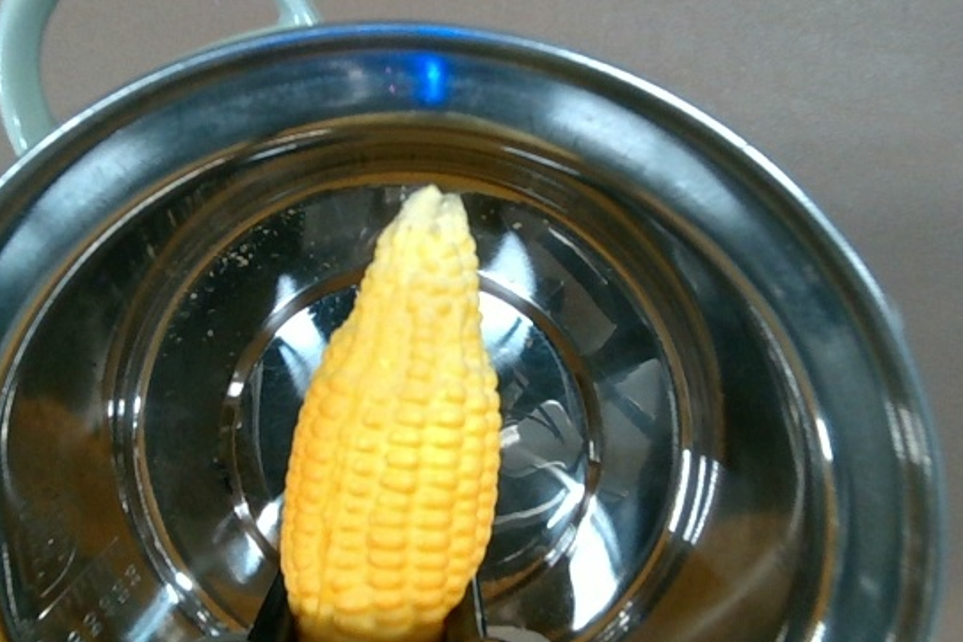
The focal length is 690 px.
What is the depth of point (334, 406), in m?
0.131
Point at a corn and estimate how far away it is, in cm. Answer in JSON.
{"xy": [393, 465], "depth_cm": 12.7}
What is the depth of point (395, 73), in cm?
12.6
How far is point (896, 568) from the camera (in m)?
0.149
